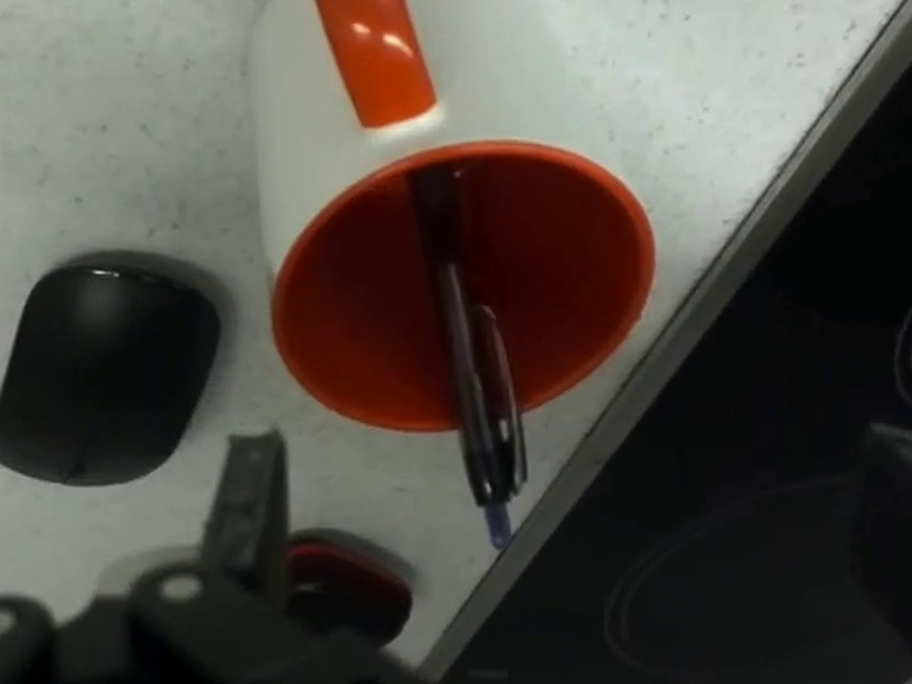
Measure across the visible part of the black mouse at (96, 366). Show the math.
True size ≈ 6.2 cm
Edges: (13, 340), (200, 399)
Size in the image = √((200 - 13)² + (399 - 340)²) = 196 px
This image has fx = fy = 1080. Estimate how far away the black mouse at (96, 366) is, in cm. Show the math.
Depth = focal length · true size / size in the image = 1080 · 6.2 / 196 = 34.2 cm
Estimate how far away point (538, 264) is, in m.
0.263
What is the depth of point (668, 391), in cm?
41.1
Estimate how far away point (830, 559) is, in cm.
51.5
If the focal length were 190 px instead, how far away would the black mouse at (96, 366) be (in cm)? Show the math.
Depth = focal length · true size / size in the image = 190 · 6.2 / 196 = 6.0 cm
